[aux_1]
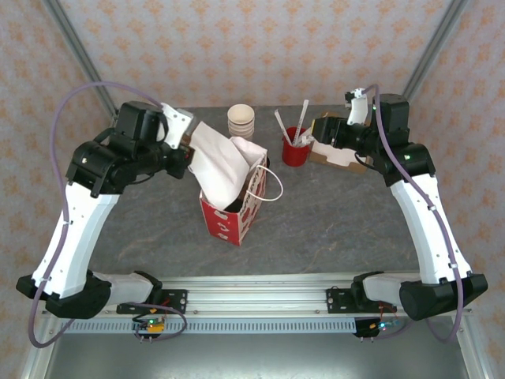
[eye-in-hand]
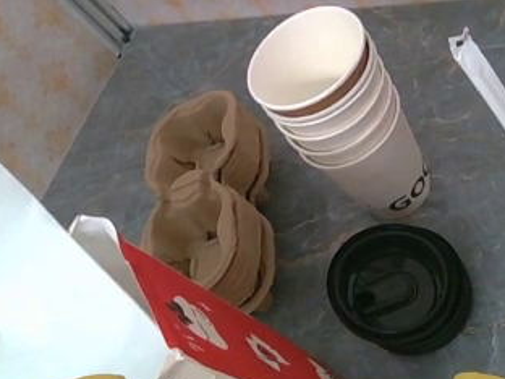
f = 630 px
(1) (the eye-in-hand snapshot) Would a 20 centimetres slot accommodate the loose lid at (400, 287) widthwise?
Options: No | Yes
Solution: Yes
